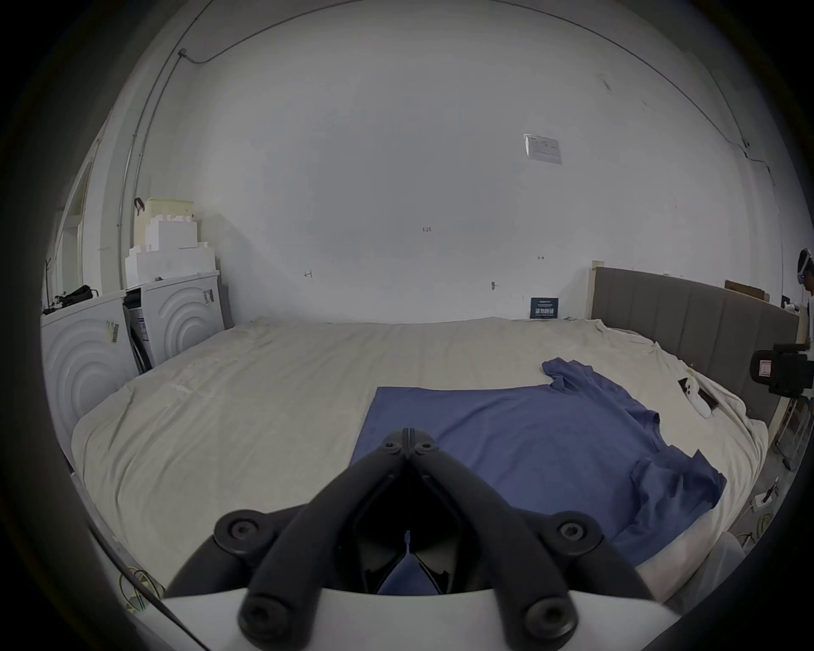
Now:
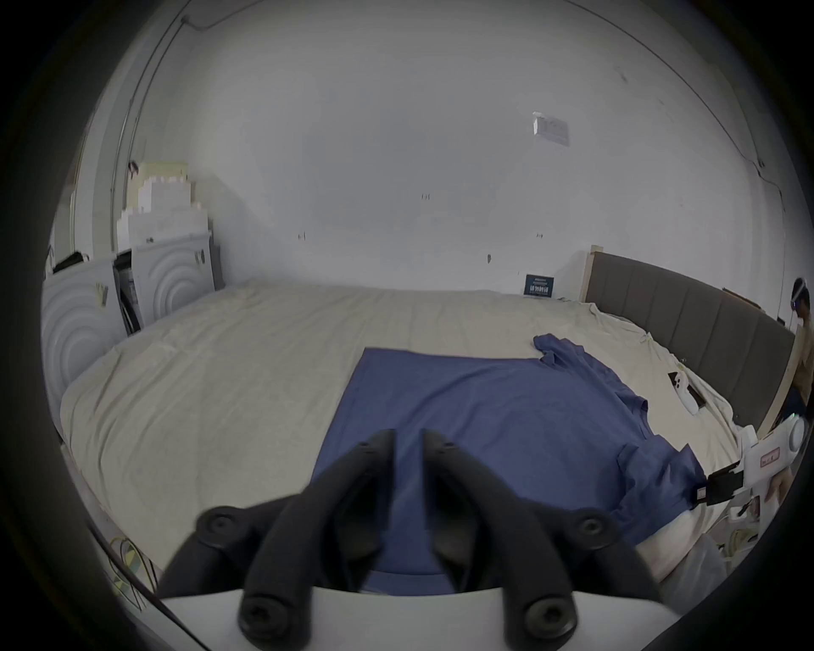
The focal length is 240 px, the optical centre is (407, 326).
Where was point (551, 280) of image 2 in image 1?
[555, 300]
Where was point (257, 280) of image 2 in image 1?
[266, 319]
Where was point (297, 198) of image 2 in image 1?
[301, 237]
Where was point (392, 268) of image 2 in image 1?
[399, 302]
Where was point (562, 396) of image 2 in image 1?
[573, 420]
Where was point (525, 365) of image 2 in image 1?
[535, 393]
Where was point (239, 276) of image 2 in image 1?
[248, 315]
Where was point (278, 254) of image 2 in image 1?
[285, 293]
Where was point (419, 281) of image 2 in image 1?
[425, 313]
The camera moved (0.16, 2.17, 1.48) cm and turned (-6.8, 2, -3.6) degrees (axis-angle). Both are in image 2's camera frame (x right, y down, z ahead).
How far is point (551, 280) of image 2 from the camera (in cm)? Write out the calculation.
Same point in image 1: (555, 300)
Lens distortion: too large to triangulate
Depth ≈ 114.7 cm
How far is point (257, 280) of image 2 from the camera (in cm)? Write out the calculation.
Same point in image 1: (266, 319)
Lens distortion: too large to triangulate
Depth ≈ 117.4 cm
